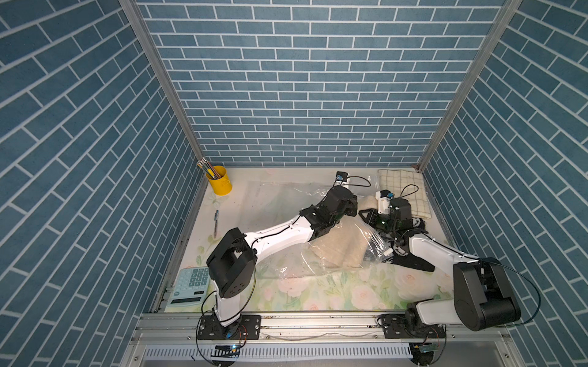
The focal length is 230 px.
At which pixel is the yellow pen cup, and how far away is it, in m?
(222, 185), 1.054 m
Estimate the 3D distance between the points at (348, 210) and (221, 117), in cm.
72.3
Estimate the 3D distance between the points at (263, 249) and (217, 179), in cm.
67.0
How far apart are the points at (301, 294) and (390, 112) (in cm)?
85.5
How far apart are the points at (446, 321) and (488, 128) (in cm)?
68.1
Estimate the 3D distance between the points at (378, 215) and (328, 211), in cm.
27.0
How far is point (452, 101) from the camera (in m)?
0.977
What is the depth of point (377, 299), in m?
0.815
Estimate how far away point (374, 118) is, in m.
1.039
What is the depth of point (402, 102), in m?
0.978
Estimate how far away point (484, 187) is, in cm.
83.5
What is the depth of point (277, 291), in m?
0.826
